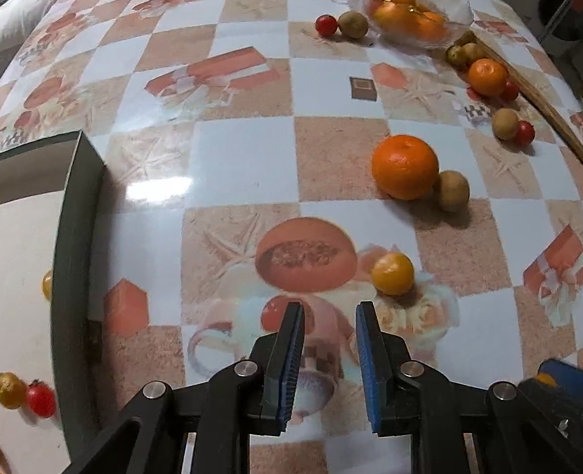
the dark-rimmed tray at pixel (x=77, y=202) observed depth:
13.9 cm
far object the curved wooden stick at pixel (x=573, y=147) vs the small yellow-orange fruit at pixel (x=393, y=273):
the curved wooden stick
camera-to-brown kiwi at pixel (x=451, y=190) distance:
15.6 cm
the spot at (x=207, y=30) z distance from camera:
22.3 cm
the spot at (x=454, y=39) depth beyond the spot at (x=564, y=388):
10.8 cm
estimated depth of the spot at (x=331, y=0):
25.3 cm
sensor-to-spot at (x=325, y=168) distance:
17.7 cm
